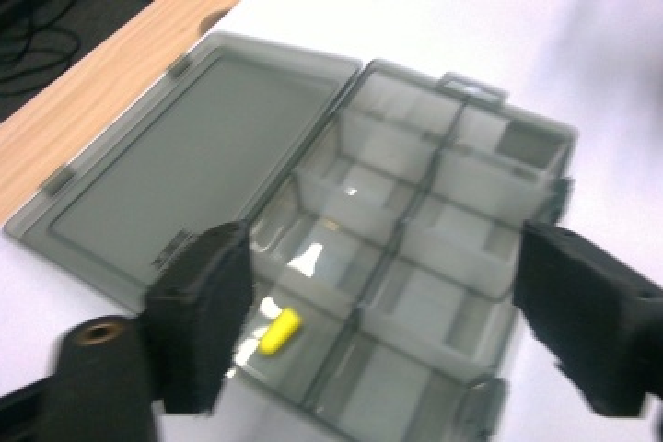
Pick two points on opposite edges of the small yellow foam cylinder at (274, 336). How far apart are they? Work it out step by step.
Actual size ≈ 2.5 cm
Edges: (262, 351), (296, 312)
Size in pixels = sqrt((296 - 262)^2 + (351 - 312)^2) = 52 px
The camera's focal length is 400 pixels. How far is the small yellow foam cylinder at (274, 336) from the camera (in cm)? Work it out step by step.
Distance = focal length * actual size / size in pixels = 400 * 2.5 / 52 = 19.2 cm
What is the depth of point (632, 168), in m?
0.265
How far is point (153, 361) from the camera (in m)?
0.068
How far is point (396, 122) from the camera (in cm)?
27.9
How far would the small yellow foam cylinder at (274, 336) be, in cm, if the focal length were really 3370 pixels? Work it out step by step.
Distance = focal length * actual size / size in pixels = 3370 * 2.5 / 52 = 162.0 cm
